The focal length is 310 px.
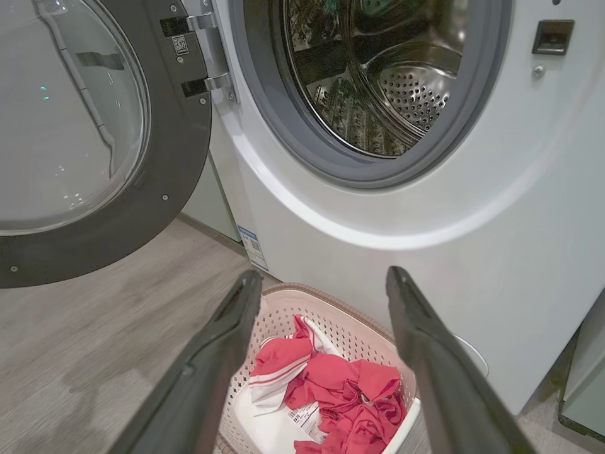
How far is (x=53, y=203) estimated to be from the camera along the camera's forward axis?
395 millimetres

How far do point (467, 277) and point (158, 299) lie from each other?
701mm

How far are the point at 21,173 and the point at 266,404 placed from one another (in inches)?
17.87

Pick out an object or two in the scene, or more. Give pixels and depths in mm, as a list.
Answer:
- washing machine door (38, 133): 362 mm

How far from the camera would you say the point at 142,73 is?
0.388 m

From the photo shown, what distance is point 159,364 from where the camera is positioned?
61.7 cm

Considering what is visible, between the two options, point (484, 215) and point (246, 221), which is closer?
point (484, 215)

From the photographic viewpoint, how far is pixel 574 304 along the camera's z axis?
0.272 metres

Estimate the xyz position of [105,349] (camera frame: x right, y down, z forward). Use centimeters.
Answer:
(-42.3, 26.4, 67.1)

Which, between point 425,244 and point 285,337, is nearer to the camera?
point 425,244

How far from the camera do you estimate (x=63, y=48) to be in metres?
0.340

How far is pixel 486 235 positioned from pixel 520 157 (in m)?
0.082

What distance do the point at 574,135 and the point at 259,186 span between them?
0.434 m

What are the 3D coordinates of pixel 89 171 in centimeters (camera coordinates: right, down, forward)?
(-27.6, -7.1, 40.7)

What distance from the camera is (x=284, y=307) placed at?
54.1 centimetres

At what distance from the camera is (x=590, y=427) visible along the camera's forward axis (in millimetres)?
335

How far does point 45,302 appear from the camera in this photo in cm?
83.1

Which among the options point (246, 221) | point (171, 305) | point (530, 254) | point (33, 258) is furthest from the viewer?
point (171, 305)
